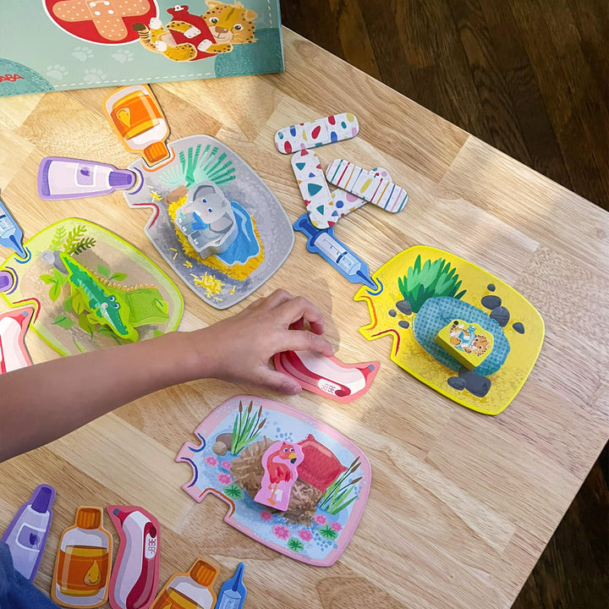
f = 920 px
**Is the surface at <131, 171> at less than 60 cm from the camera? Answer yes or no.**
No

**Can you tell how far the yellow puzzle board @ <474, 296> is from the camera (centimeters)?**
70.3 cm

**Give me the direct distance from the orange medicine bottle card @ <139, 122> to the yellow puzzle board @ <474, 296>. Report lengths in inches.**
11.6 in

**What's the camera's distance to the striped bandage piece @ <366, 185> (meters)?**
0.709 m

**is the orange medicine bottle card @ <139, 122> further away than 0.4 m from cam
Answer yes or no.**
Yes

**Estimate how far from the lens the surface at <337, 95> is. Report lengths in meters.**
0.721 m

